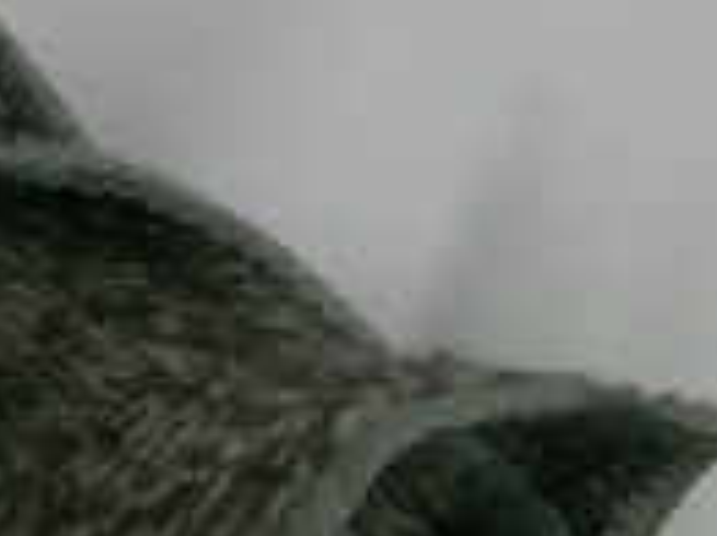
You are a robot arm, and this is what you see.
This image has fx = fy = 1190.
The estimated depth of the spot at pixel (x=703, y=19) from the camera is 7in.
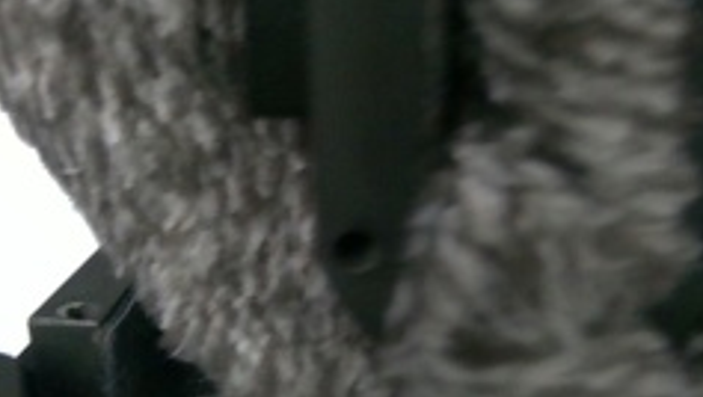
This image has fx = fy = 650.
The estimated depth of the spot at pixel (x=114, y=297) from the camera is 3in.
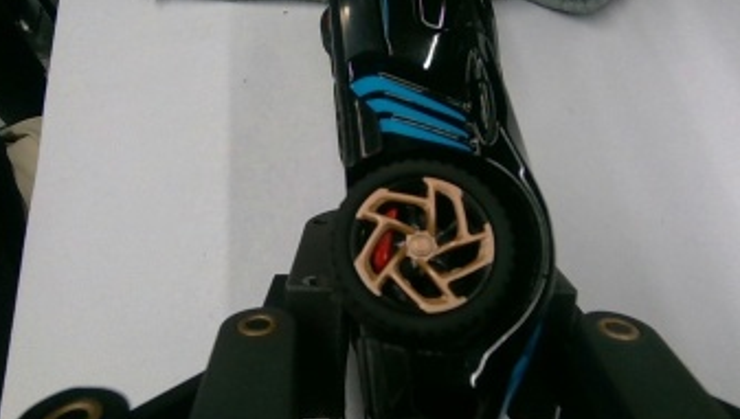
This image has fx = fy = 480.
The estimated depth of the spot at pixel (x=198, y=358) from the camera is 5in.
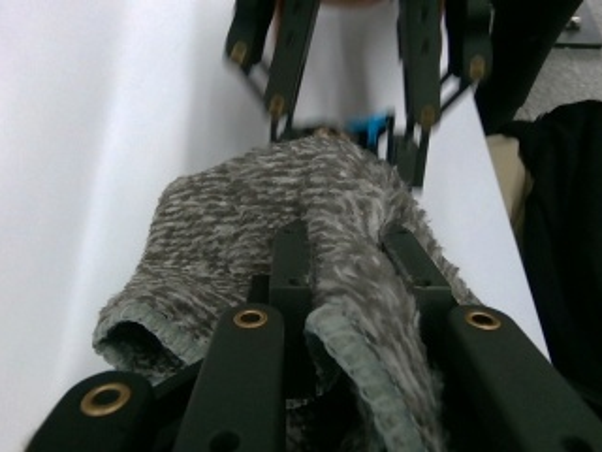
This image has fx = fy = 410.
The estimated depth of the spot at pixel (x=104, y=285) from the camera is 7in.
